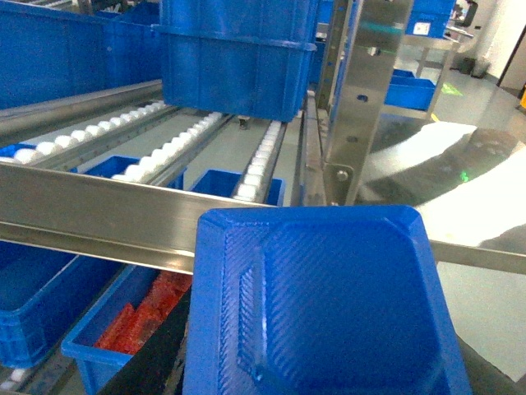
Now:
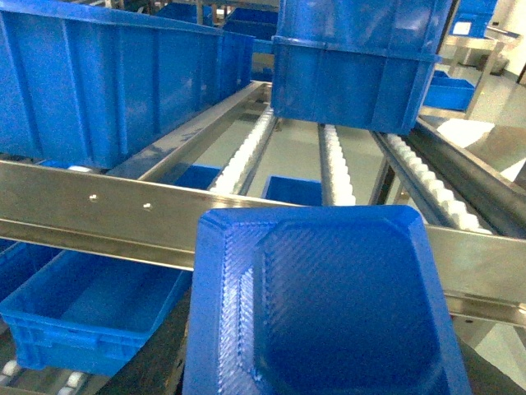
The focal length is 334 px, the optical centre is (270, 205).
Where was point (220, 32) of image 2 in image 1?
[101, 20]
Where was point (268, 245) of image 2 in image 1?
moved
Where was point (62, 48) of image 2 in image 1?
out of view
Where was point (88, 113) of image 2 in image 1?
out of view
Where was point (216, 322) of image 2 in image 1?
moved
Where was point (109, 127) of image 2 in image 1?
out of view
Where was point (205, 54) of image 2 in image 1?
[80, 41]
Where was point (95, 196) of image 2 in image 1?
out of view
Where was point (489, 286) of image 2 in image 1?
hidden
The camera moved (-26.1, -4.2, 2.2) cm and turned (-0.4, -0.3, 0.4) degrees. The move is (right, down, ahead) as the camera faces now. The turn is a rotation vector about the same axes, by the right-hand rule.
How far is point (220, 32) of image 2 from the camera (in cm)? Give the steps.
Match in image 1: (101, 20)
Lens distortion: small
Without the rotation = (101, 20) rotated by (0.4, 0.3, -0.4) degrees = (101, 19)
Disparity in x = 101 - 220 = -119 px
Pixels from centre = 101 - 270 = -169 px
Depth = (focal length · move right - pixels from centre · move ahead) / disparity = (334 · (-26.1) - (-169) · 2.2) / (-119) = (-8717.4 - (-371.8)) / (-119) = -8345.6 / (-119) = 70.1 cm
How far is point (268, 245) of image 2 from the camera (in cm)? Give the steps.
Match in image 1: it moved, so can't triangulate
Estimated depth ≈ 6.7 cm
